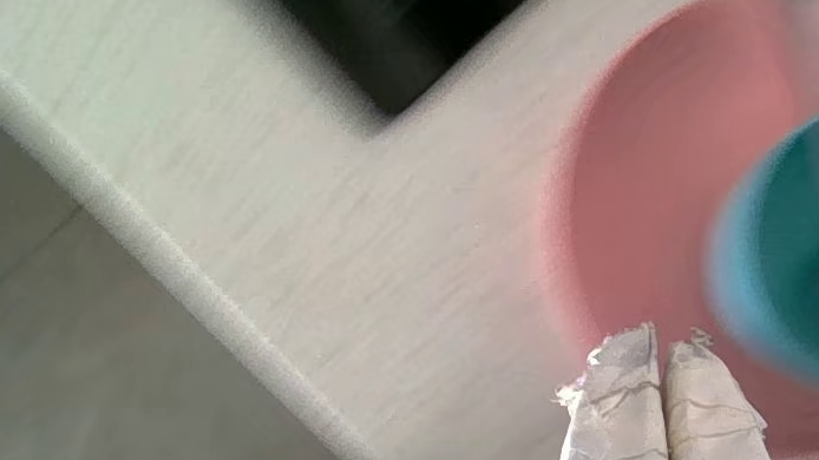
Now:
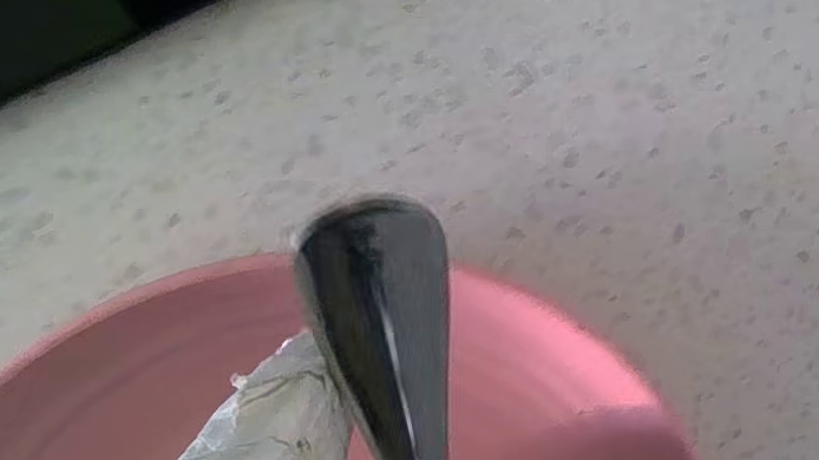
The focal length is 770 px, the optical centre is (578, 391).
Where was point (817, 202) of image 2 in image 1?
out of view
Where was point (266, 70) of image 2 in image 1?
out of view
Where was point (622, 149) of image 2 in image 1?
out of view
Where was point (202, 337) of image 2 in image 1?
[648, 57]
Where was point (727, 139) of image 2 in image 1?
out of view
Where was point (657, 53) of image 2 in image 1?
out of view
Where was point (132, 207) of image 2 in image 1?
out of view
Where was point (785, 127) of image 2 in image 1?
out of view
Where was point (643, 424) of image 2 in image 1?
out of view
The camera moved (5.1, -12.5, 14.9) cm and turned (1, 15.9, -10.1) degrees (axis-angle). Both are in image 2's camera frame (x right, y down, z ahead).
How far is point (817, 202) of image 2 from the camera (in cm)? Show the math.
In image 1: out of view, so can't triangulate
Estimated depth ≈ 24.4 cm
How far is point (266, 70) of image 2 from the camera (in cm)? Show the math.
In image 1: out of view, so can't triangulate
Estimated depth ≈ 18.1 cm
